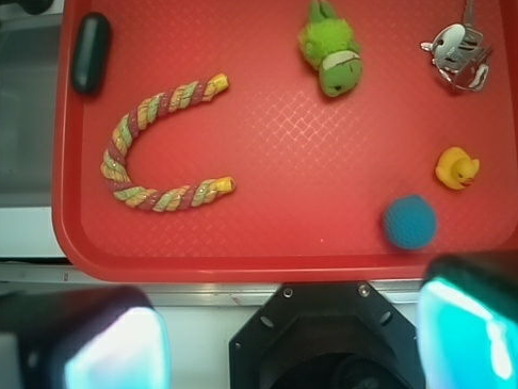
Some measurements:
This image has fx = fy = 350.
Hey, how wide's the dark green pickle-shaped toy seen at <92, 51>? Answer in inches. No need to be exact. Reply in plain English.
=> The dark green pickle-shaped toy seen at <92, 51> has a width of 1 inch.
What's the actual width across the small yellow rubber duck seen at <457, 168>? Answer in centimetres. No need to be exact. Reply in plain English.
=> The real-world width of the small yellow rubber duck seen at <457, 168> is close to 3 centimetres.
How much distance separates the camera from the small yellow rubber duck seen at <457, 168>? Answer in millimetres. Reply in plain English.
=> The distance from the camera to the small yellow rubber duck seen at <457, 168> is 280 millimetres.
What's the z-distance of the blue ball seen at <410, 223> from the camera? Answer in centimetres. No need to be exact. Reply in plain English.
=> The camera is separated from the blue ball seen at <410, 223> by 27 centimetres.
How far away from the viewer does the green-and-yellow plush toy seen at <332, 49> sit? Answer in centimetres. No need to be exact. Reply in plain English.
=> From the lens, the green-and-yellow plush toy seen at <332, 49> is about 27 centimetres away.
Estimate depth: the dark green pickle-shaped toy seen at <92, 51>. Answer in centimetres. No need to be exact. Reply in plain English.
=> The dark green pickle-shaped toy seen at <92, 51> appears at a camera distance of 28 centimetres.
